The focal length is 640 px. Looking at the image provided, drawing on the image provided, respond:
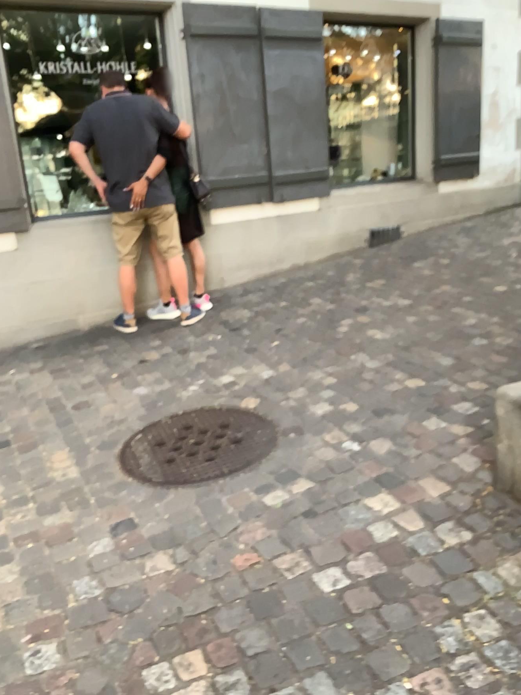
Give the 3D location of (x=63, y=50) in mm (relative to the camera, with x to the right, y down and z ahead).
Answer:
(-1346, -2020, 4367)

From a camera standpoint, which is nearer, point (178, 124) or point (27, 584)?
point (27, 584)

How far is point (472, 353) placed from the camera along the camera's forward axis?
3429mm

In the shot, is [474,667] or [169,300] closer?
[474,667]

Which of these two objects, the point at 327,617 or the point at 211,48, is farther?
the point at 211,48

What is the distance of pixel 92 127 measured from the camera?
409cm

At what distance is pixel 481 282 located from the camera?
181 inches

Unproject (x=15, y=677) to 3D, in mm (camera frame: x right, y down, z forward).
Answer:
(-651, 875, 1694)

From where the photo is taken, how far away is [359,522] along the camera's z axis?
2168 millimetres

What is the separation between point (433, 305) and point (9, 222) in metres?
2.84

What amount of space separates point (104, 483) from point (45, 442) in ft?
1.82

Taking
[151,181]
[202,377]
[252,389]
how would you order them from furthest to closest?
[151,181], [202,377], [252,389]

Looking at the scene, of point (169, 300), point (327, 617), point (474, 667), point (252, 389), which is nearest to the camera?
point (474, 667)

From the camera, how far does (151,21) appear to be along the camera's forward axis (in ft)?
15.0

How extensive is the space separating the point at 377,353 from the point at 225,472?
137 cm

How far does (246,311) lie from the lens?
4.55 meters

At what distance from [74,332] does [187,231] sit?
1.08 metres

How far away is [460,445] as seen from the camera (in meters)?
2.56

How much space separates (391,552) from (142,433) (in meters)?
1.37

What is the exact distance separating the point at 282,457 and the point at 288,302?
215 cm

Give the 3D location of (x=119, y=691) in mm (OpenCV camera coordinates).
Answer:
(-360, 877, 1624)

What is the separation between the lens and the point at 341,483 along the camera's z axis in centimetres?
239

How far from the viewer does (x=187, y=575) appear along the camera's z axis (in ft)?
6.55
